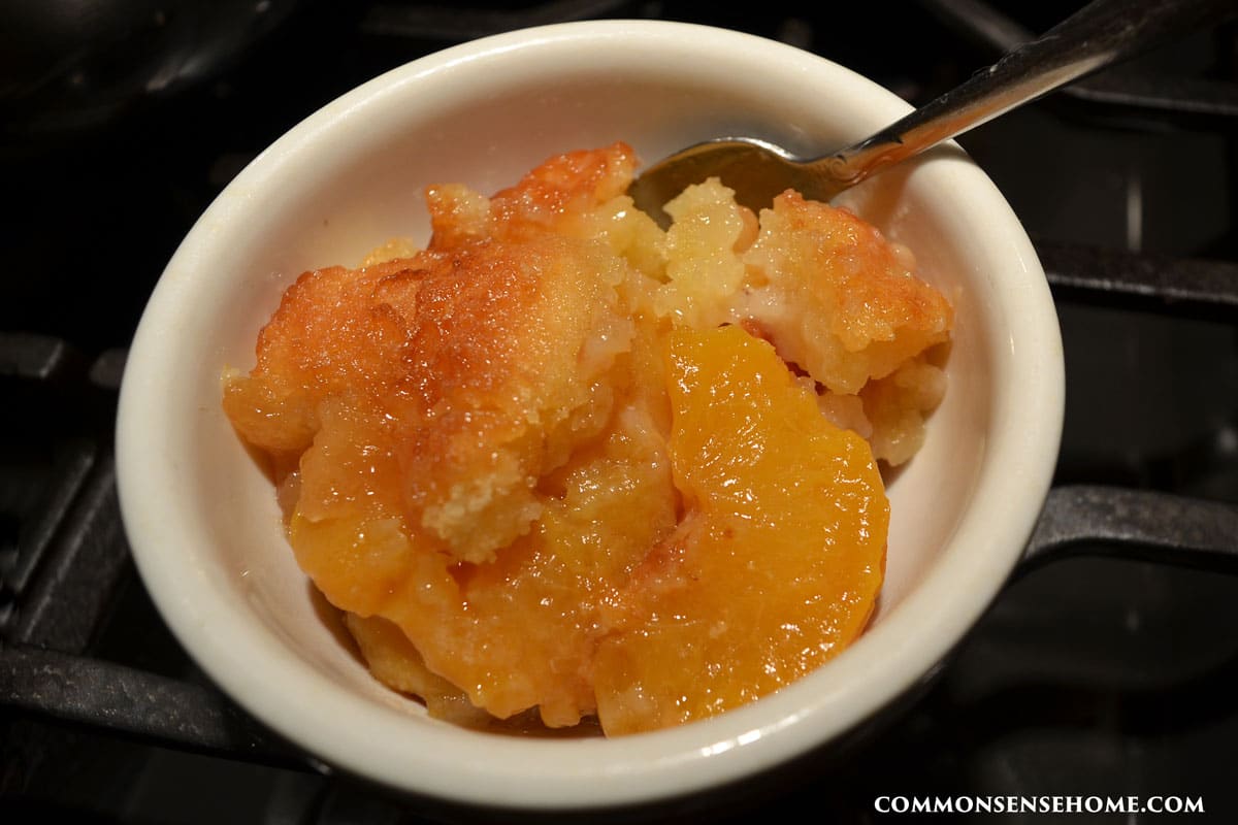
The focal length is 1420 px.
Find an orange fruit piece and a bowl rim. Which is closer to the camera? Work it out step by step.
Orange fruit piece: at (745, 541), depth ~ 18.5 cm
Bowl rim: at (621, 755), depth ~ 16.2 cm
Depths: 16.2 < 18.5
Closer to the camera: bowl rim
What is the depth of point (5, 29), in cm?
24.7
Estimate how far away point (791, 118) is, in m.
0.227
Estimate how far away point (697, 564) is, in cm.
18.5
